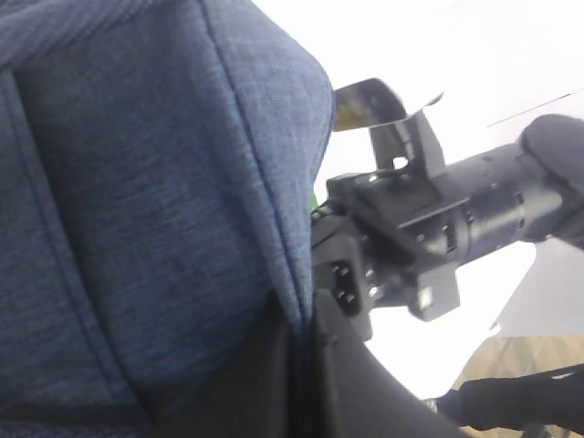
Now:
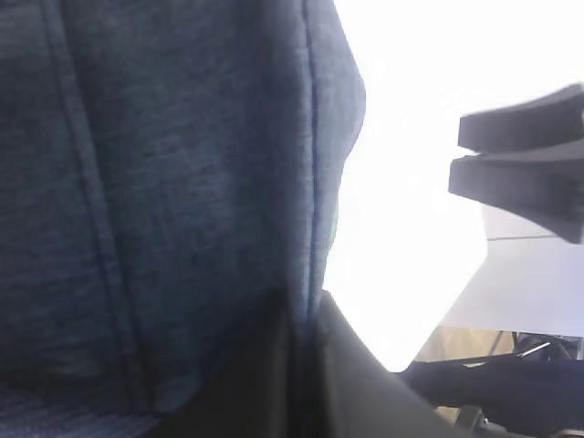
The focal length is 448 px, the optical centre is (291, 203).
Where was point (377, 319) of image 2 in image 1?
[404, 344]
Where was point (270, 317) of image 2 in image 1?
on the gripper
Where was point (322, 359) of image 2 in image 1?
on the gripper
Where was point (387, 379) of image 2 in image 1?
on the gripper
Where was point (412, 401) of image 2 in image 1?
on the gripper
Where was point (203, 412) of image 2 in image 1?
on the gripper
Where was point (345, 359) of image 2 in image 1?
on the gripper
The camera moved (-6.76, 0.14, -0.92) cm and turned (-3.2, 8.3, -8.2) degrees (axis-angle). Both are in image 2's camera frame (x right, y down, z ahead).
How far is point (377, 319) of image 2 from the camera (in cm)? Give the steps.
Match in image 1: (404, 344)
Lens distortion: small
Without the rotation = (404, 344) rotated by (3.2, -8.3, 8.2) degrees = (317, 324)
Parallax in x = 317 - 377 = -60 px
Pixels from centre = 317 - 291 = 26 px
Depth = (focal length × move right - pixels from centre × move ahead) / parallax = (448 × (-6.76) - 26 × (-0.92)) / (-60) = (-3028.48 - (-23.92)) / (-60) = -3004.56 / (-60) = 50.1 cm
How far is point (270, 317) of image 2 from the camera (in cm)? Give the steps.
Match in image 1: it moves with the camera, so can't triangulate
Estimated depth ≈ 9.9 cm
